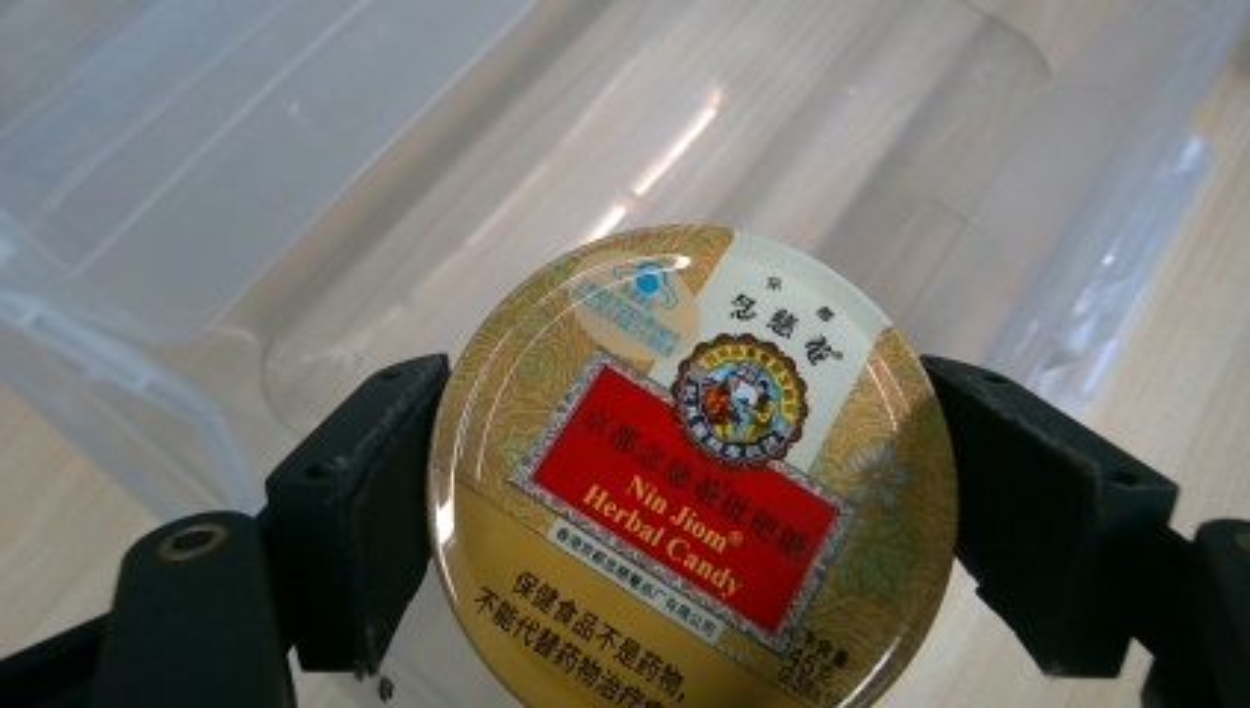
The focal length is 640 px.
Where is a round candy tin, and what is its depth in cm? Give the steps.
Location: (691, 467)
Edge pixels: (431, 467), (950, 467)
Span in pixels = 950 - 431 = 519 px
True span: about 6.5 cm
Distance = focal length * true span / span in pixels = 640 * 6.5 / 519 = 8.0 cm
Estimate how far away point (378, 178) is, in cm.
24.2
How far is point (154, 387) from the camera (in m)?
0.217
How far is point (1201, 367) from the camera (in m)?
0.232
